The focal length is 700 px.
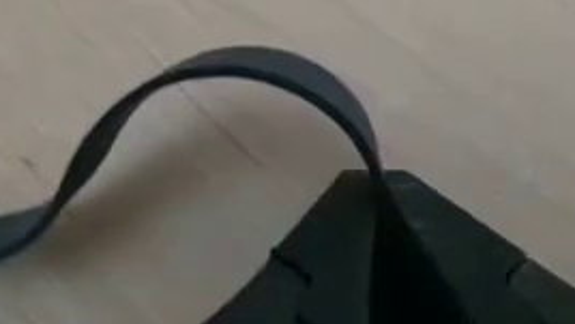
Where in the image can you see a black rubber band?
[104, 136]

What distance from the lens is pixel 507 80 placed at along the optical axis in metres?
0.106

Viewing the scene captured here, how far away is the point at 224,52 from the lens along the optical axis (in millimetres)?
113

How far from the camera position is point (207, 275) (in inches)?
4.24

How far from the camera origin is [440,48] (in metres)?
0.108

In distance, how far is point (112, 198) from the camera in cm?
11.2

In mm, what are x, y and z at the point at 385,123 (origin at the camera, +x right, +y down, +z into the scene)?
(15, -6, 108)

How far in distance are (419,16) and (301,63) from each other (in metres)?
0.021

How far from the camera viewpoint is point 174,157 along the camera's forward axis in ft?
0.367

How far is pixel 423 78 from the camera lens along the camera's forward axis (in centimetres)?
10.8

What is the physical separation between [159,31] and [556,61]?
6.4cm

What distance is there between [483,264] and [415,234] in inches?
0.42

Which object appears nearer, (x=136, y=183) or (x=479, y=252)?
(x=479, y=252)

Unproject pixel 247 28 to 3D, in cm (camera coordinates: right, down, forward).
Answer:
(-0.7, -2.2, 11.4)

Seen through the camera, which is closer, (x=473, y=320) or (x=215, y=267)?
(x=473, y=320)

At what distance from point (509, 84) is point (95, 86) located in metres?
0.067

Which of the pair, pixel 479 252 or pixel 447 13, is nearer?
pixel 479 252

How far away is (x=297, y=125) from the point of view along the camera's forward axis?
11.0cm
